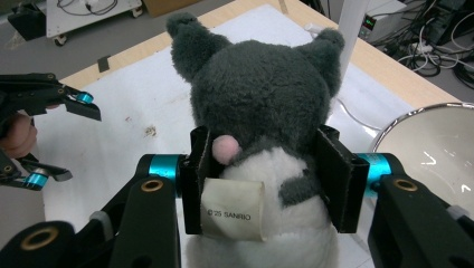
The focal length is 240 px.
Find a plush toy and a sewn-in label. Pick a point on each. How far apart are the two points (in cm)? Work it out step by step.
Plush toy: at (265, 86), depth ≈ 8.1 cm
Sewn-in label: at (230, 198), depth ≈ 7.1 cm
Gap in the image plane ≈ 3.6 cm
Depth gap = 8.1 - 7.1 = 1.0 cm
Distance = √(gap in the image plane² + depth gap²) = √(3.6² + 1.0²) = 3.7 cm
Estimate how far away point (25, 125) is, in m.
0.274
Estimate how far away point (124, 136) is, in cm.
37.4
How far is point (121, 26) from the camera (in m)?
1.699
